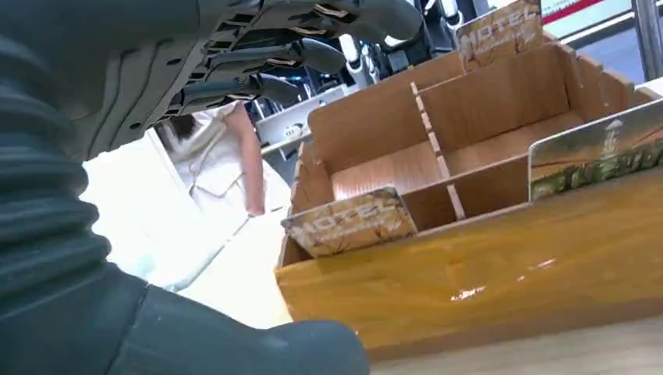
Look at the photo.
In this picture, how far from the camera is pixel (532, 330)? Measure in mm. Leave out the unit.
163
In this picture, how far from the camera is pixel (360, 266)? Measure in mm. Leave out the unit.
166
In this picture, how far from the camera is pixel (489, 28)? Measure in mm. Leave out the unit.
220
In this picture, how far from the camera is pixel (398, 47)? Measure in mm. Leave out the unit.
1690
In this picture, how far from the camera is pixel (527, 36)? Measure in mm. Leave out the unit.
223
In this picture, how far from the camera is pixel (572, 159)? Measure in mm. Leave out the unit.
128
